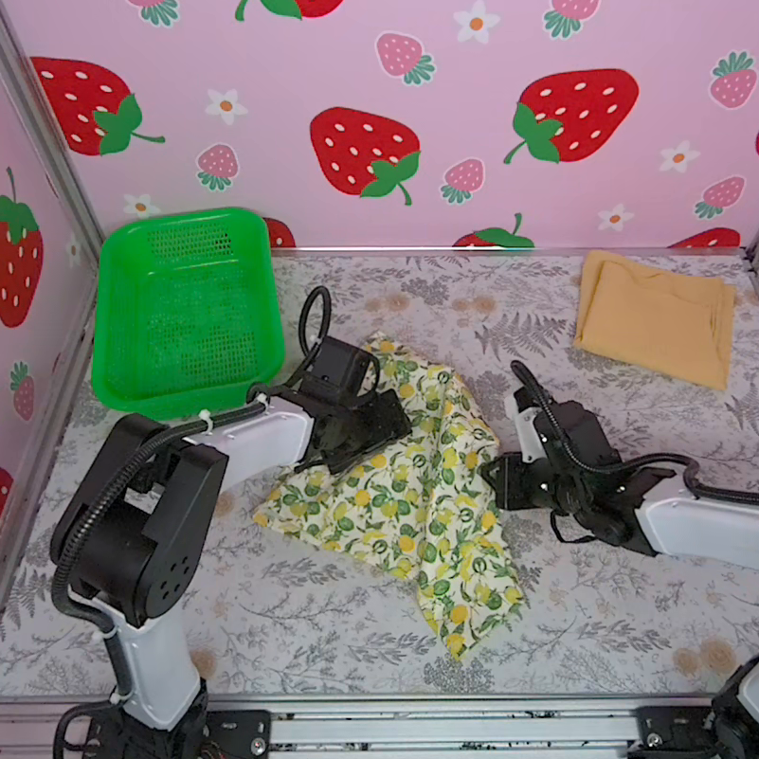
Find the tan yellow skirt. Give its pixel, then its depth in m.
(681, 325), 1.122 m
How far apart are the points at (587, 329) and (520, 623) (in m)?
0.47
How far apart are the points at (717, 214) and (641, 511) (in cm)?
76.9
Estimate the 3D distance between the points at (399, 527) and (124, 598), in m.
0.47
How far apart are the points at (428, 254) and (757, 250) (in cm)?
60.1
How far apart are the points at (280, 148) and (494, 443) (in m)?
0.57
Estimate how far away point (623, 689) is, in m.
0.80
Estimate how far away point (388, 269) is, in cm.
122.3
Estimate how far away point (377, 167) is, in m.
1.14
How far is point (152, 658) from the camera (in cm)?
56.7
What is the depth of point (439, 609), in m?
0.85
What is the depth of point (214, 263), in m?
1.22
